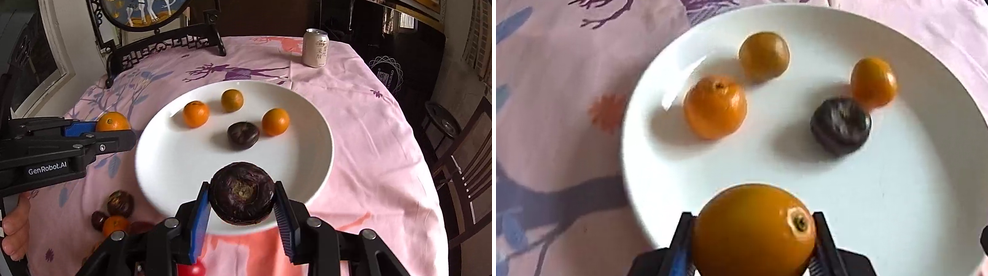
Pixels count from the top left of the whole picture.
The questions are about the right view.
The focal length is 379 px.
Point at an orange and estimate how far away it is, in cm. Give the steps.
Location: (754, 240)
Opposite edges: (693, 226), (811, 259)
Apparent span = √((811 - 693)² + (259 - 226)²) = 123 px
True span ≈ 3.4 cm
Distance = focal length · true span / apparent span = 379 · 3.4 / 123 = 10.5 cm
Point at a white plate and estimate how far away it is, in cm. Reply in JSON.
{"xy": [935, 202], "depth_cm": 23.4}
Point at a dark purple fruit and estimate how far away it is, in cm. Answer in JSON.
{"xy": [840, 125], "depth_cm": 24.0}
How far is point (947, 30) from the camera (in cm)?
35.9
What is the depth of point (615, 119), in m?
0.25
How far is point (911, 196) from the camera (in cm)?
23.6
